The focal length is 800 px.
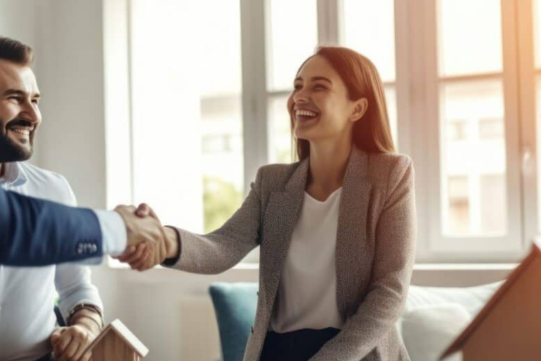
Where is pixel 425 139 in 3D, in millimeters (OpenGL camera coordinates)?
(672, 176, -3529)

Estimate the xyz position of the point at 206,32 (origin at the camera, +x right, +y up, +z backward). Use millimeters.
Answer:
(-347, 792, -4316)

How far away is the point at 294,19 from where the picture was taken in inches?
154

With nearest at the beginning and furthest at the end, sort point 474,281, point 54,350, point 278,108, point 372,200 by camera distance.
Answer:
point 54,350
point 372,200
point 474,281
point 278,108

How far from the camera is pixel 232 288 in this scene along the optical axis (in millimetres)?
3135

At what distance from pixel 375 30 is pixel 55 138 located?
1.76 meters

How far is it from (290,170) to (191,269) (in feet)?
1.53

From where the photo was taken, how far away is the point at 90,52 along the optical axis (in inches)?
164

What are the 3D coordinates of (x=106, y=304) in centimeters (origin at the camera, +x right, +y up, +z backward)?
(-85, -64, -408)

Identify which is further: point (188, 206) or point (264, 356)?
point (188, 206)

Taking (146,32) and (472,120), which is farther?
(146,32)

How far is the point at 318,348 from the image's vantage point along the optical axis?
199cm

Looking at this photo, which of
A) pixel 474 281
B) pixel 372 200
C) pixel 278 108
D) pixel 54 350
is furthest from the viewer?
pixel 278 108

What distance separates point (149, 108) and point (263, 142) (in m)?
0.82

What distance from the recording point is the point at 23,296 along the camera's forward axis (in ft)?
6.37

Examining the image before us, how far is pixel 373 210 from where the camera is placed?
2.05 meters

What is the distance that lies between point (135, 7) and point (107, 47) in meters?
0.31

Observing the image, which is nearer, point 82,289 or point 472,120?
point 82,289

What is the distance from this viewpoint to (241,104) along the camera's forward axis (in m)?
3.95

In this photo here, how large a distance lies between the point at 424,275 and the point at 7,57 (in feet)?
6.27

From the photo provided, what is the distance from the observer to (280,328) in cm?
205

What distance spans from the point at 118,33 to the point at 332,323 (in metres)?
2.69

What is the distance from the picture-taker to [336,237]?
2.05 m
